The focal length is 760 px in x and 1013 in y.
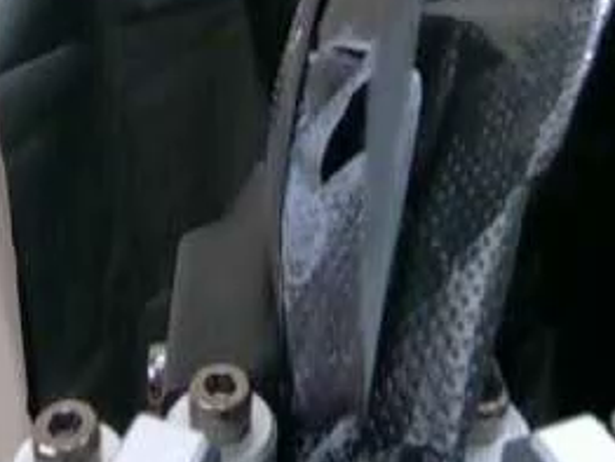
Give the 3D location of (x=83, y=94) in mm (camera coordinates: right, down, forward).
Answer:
(-111, -50, 369)

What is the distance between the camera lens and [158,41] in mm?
410

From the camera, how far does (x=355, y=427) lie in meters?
0.09

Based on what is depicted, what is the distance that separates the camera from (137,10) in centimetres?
39.7

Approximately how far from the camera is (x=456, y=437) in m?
0.09

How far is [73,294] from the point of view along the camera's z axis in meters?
0.37

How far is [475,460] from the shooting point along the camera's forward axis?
94mm

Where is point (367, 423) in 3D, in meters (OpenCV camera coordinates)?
(0.007, 0.018, 0.094)

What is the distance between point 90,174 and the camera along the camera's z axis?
376mm

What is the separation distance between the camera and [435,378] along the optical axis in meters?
0.09

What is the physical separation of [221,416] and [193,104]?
35.1 centimetres

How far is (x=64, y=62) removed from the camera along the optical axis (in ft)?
1.16

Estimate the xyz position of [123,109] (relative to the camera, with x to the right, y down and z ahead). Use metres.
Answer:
(-0.098, -0.048, 0.397)
